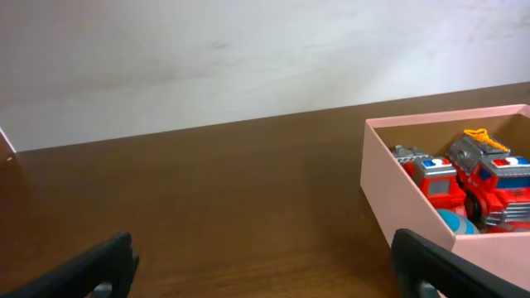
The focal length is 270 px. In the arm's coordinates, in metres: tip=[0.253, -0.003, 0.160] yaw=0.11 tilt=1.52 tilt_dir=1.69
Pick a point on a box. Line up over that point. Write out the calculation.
Box: at (406, 207)
Where the gripper would land: below the image
Gap right in the image ≈ 0.119 m
Gap up in the image ≈ 0.123 m
Image right, in the arm's axes = (cos(yaw), sin(yaw)) = (cos(0.11), sin(0.11)) = (0.994, 0.110)
Image up, in the arm's axes = (-sin(yaw), cos(yaw)) = (-0.110, 0.994)
Move = gap right * image right + gap up * image up = 0.119 * (0.994, 0.110) + 0.123 * (-0.110, 0.994) = (0.105, 0.135) m
Target = tip + move = (0.253, -0.003) + (0.105, 0.135) = (0.358, 0.132) m
Length of the move = sqrt(0.105^2 + 0.135^2) = 0.171 m
Lined up to begin with (within 0.02 m)? 0.171 >= 0.02, so no
